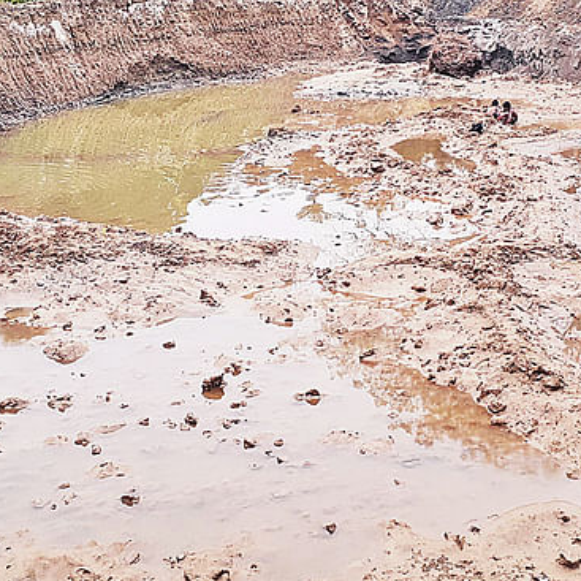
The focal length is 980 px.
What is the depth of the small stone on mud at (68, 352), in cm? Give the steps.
Opposite edges: (43, 349), (88, 349)
Actual span ≈ 35.6 cm
Span in the image = 88 - 43 = 45 px
Distance = focal length · actual span / span in the image = 980 · 35.6 / 45 = 775.3 cm
